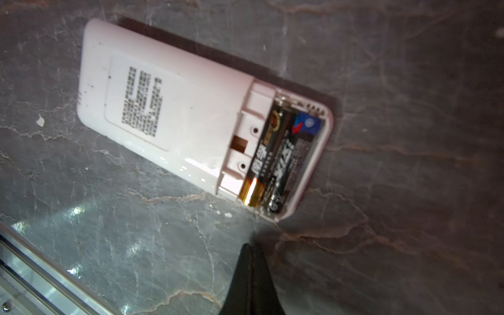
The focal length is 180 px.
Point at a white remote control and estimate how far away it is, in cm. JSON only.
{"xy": [168, 109], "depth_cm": 8.0}
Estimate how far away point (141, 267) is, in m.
0.125
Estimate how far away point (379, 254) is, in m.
0.080
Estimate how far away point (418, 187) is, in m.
0.072
